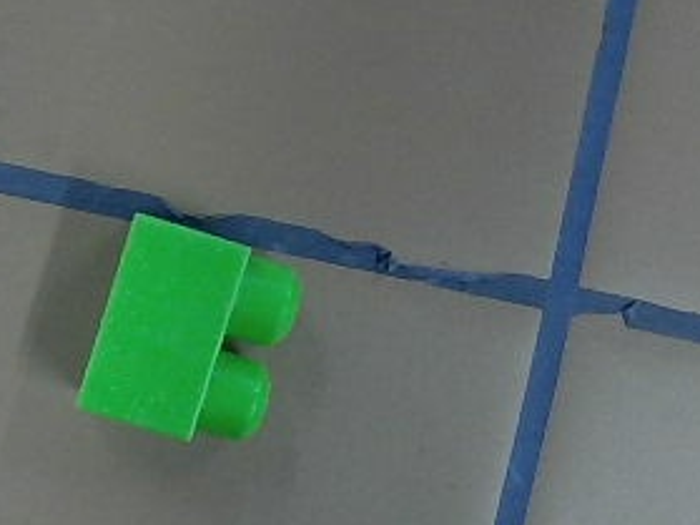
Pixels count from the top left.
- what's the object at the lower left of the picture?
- a toy building brick
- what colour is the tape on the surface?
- the tape is blue.
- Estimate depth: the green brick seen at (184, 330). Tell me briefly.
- Looks like 35.4 cm.
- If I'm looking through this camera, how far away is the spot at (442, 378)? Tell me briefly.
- Looks like 40.2 cm.
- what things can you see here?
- a toy brick, strips of tape, a grey surface
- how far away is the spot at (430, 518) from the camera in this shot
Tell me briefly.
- Close to 40.2 cm.
